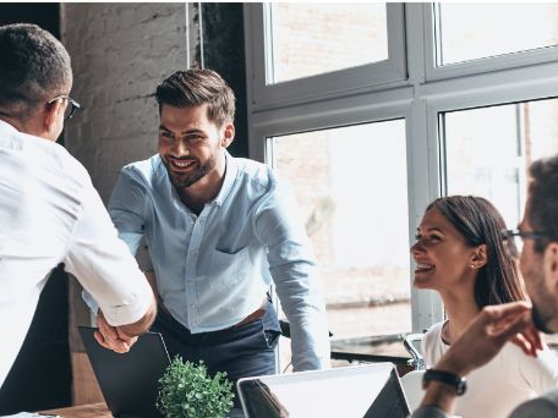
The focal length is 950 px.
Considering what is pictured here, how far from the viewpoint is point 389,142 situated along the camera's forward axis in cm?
349

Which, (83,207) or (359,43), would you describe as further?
(359,43)

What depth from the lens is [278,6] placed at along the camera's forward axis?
12.9ft

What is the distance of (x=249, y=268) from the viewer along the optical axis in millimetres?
2968

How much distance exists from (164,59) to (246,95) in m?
0.38

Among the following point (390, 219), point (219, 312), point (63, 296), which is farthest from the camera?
point (63, 296)

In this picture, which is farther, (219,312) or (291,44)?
(291,44)

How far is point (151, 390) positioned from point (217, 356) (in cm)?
53

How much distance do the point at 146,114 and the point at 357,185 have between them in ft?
3.25

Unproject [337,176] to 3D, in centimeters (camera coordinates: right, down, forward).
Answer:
(23, -13, 378)

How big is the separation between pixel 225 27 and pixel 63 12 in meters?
0.99

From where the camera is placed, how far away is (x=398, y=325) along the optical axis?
3.50m

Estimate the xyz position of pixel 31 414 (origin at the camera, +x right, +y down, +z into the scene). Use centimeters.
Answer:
(-63, 52, 239)

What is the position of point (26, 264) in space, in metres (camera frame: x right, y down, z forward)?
(-0.48, 0.11, 1.80)

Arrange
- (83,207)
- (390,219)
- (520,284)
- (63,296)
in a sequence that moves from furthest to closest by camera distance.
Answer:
(63,296), (390,219), (520,284), (83,207)

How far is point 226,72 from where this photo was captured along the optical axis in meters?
3.96

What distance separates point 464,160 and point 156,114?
1387 mm

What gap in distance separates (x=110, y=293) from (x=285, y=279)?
817mm

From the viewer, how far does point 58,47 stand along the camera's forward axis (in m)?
2.00

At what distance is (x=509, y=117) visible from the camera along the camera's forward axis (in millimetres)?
3062

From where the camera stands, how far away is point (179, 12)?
3.93 metres

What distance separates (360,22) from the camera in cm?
359
